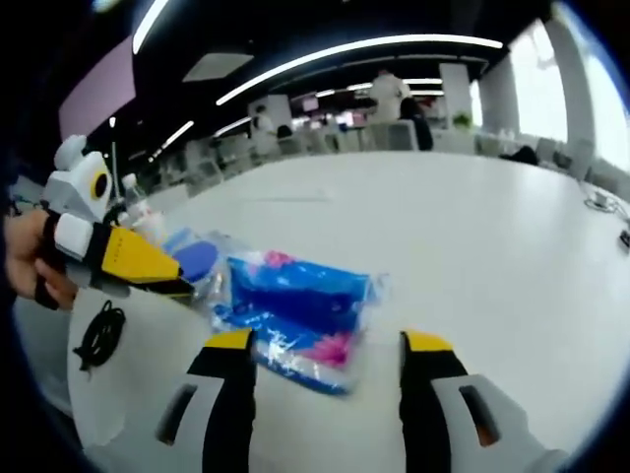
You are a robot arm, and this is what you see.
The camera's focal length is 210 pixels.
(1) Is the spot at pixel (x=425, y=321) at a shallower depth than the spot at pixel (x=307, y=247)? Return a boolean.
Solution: True
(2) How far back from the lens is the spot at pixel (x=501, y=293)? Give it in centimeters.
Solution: 12.9 centimetres or so.
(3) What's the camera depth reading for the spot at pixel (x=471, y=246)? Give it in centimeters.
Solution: The spot at pixel (x=471, y=246) sits about 19.2 centimetres away.
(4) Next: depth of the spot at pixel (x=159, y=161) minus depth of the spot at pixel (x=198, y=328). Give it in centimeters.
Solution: Roughly 334.0 centimetres.
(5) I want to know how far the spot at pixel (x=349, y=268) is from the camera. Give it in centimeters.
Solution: It's 20.3 centimetres away.
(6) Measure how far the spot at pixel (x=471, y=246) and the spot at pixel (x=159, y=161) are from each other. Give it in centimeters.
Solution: It comes to 555.0 centimetres.
